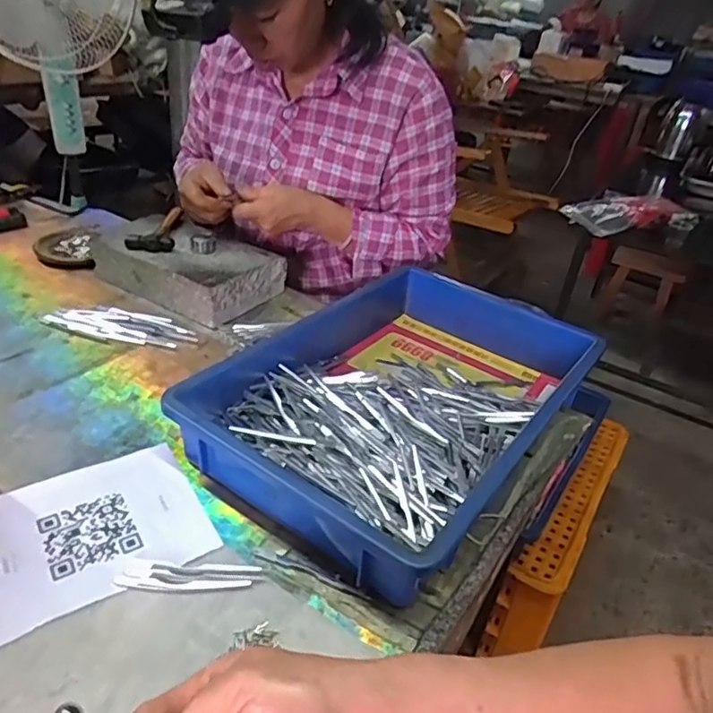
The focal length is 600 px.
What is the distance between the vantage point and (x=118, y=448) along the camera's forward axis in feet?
1.884

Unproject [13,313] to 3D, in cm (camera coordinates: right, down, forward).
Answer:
(-42.5, -5.4, 73.9)

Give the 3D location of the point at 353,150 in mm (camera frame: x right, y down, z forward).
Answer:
(-4, -285, 825)

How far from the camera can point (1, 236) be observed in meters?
0.908

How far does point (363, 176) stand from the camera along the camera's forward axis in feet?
2.757

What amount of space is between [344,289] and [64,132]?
756mm

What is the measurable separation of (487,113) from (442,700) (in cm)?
224.0

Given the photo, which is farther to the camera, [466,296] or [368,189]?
[368,189]

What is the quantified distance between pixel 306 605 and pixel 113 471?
22.0 cm

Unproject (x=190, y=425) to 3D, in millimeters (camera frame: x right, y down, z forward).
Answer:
(-143, 59, 511)

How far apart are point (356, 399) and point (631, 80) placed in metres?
1.540

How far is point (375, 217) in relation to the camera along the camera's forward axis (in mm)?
868

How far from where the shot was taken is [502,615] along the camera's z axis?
34.66 inches

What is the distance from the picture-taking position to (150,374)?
0.670 m

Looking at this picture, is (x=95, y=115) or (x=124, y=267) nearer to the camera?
(x=124, y=267)

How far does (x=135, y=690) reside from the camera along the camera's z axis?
0.393m

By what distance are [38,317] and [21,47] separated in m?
0.701

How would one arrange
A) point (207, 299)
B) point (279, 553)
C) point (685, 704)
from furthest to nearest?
point (207, 299) > point (279, 553) > point (685, 704)

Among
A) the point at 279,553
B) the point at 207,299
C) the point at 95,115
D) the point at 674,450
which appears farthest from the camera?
the point at 95,115

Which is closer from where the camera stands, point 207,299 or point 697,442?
point 207,299

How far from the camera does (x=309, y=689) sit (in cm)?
28.4

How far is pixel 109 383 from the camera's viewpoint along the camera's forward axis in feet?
2.137

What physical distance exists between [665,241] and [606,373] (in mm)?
424
